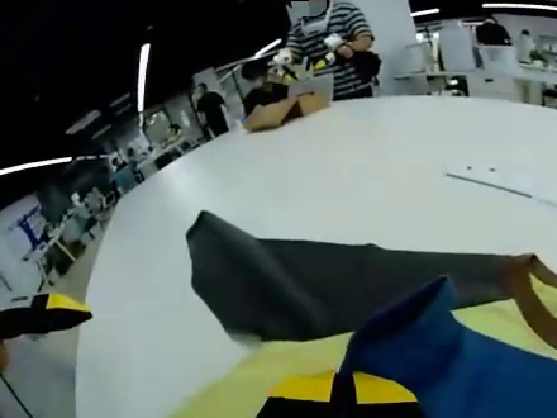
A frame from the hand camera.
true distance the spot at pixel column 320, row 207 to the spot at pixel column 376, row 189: 7.7 centimetres
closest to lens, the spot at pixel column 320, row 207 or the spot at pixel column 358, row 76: the spot at pixel column 320, row 207
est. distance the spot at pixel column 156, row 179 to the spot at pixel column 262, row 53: 464.8 centimetres
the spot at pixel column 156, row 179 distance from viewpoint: 125.5 centimetres
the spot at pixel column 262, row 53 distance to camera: 481.7 centimetres
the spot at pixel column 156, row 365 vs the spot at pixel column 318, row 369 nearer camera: the spot at pixel column 318, row 369
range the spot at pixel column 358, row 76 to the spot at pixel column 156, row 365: 147.1 centimetres
